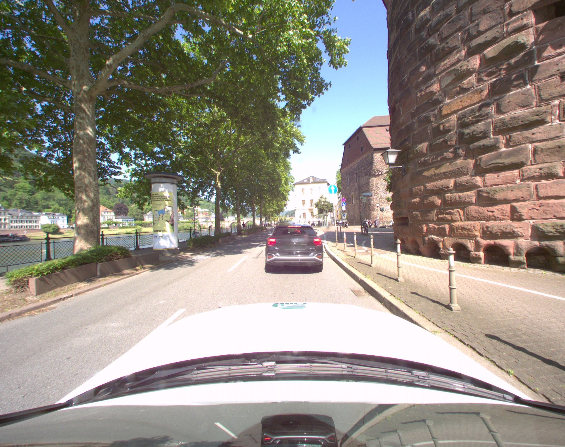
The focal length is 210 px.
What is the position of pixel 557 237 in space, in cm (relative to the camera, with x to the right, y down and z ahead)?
(595, 32, 464)

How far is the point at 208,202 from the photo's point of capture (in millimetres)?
31384

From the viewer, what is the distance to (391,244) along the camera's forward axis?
10.1 m

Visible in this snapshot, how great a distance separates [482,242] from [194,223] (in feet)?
69.8

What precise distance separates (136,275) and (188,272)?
1831 millimetres

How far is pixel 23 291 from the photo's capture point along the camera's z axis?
492cm

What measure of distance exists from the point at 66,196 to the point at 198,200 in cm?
1231

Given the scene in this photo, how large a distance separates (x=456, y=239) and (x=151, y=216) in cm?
1294

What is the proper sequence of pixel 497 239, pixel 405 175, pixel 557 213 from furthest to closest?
pixel 405 175
pixel 497 239
pixel 557 213

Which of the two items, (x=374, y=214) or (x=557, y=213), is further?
(x=374, y=214)

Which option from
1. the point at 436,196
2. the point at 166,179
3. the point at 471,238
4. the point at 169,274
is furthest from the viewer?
the point at 166,179

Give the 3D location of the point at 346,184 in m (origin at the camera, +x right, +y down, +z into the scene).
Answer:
(15.05, -9.38, 53.02)

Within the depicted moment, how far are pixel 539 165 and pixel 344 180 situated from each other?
167 ft

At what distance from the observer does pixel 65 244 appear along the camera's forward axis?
9485mm

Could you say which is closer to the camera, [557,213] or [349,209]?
[557,213]

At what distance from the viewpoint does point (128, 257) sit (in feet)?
25.0

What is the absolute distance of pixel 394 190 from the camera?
8788mm

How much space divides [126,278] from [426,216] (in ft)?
32.0

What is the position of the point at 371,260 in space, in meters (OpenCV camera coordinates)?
(2.48, 1.09, 6.14)

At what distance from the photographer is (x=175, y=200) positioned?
11.6 metres

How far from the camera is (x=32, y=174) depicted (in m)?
11.8

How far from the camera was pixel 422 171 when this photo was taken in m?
6.81

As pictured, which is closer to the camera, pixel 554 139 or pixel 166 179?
pixel 554 139
